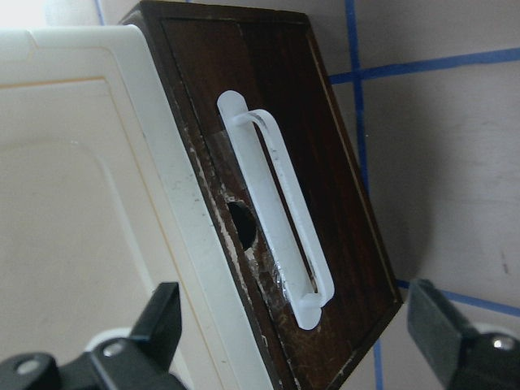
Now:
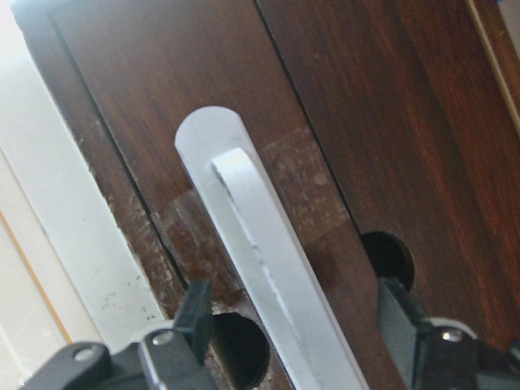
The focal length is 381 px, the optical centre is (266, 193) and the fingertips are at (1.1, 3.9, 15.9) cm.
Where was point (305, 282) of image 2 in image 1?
[292, 171]
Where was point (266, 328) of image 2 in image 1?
[257, 211]
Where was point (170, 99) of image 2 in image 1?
[213, 82]
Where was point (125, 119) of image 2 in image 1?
[193, 85]
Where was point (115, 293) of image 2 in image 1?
[180, 181]
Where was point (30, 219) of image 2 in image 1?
[137, 126]
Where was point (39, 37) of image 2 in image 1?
[154, 28]
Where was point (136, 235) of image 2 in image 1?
[198, 147]
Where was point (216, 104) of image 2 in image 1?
[234, 90]
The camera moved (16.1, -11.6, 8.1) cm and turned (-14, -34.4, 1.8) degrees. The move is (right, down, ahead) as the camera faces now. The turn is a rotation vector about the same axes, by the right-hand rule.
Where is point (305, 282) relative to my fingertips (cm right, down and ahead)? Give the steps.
In image 1: (292, 171)
Lens distortion: small
Corrected for the turn = (292, 171) rotated by (14, 34.4, -1.8) degrees = (575, 45)
Disparity in x = 575 - 305 = 270 px
Pixels from centre = 575 - 266 = 309 px
Depth = (focal length * move right - pixels from centre * move ahead) / disparity = (381 * 16.1 - 309 * 8.1) / 270 = (6134.1 - 2502.9) / 270 = 3631.2 / 270 = 13.4 cm
Right of the camera = (x - centre x) * depth / focal length = (305 - 266) * 13.4 / 381 = 1.4 cm
Down from the camera = (y - centre y) * depth / focal length = (282 - 193) * 13.4 / 381 = 3.1 cm
Offset = (right, down, depth) - fingertips = (1.4, 3.1, 13.4) - (1.1, 3.9, 15.9) = (0.3, -0.8, -2.5) cm
If I closed now, would that point be between the fingertips? maybe
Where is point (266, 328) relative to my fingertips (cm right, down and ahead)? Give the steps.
In image 1: (257, 211)
Lens distortion: small
Corrected for the turn = (257, 211) rotated by (14, 34.4, -1.8) degrees = (517, 104)
Disparity in x = 517 - 266 = 251 px
Pixels from centre = 517 - 266 = 251 px
Depth = (focal length * move right - pixels from centre * move ahead) / disparity = (381 * 16.1 - 251 * 8.1) / 251 = (6134.1 - 2033.1) / 251 = 4101 / 251 = 16.3 cm
Right of the camera = (x - centre x) * depth / focal length = (266 - 266) * 16.3 / 381 = 0.0 cm
Down from the camera = (y - centre y) * depth / focal length = (328 - 193) * 16.3 / 381 = 5.8 cm
Offset = (right, down, depth) - fingertips = (0.0, 5.8, 16.3) - (1.1, 3.9, 15.9) = (-1.1, 1.9, 0.4) cm
If I closed now, would that point be between the fingertips? no
